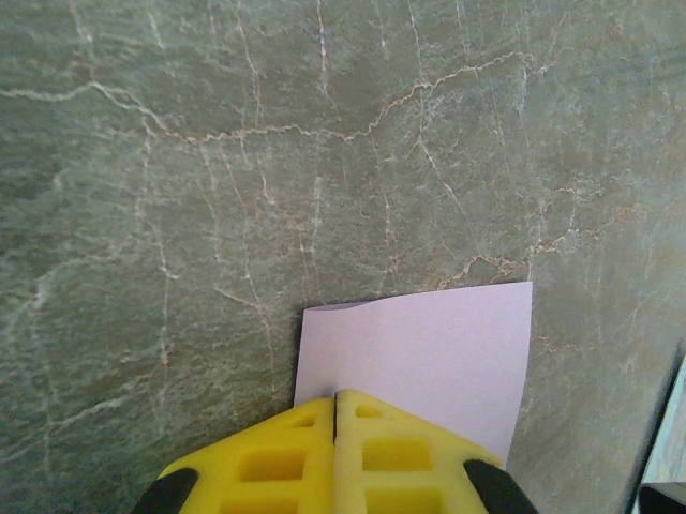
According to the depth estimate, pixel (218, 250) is 7.2 centimetres from the camera.
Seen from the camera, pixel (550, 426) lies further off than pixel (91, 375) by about 11.6 centimetres.
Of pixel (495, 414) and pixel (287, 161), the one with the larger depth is pixel (495, 414).
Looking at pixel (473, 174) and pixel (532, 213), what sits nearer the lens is pixel (473, 174).
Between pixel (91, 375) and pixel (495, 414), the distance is 12.6 centimetres.
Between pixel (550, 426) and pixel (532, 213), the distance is 9.7 centimetres.
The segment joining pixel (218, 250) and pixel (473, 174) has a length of 7.8 centimetres.
